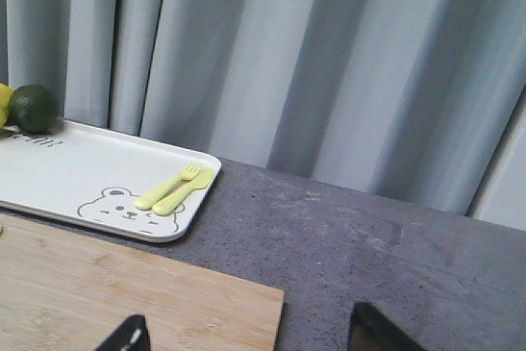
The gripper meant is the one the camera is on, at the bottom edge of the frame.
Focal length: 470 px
Operator: From the fingertips, how far forward (along the gripper axis) is the cutting board near (30, 300), in cm? No need to be exact. Just the number.
Robot: 23
Operator: sideways move needed to align with the cutting board near (30, 300), in cm? No need to be exact. Just the number. Positive means right.
Robot: -17
